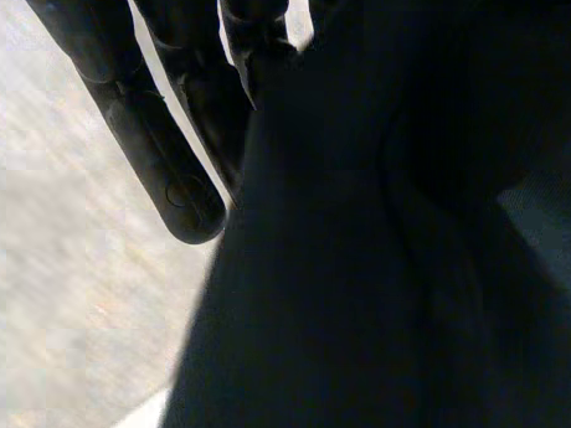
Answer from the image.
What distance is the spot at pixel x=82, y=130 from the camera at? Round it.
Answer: Looks like 53 cm.
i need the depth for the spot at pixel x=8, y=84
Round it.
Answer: Somewhere near 51 cm.
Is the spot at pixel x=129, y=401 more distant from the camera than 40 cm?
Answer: yes
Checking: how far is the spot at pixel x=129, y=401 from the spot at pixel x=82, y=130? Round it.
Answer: ~30 cm
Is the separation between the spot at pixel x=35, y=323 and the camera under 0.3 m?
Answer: no
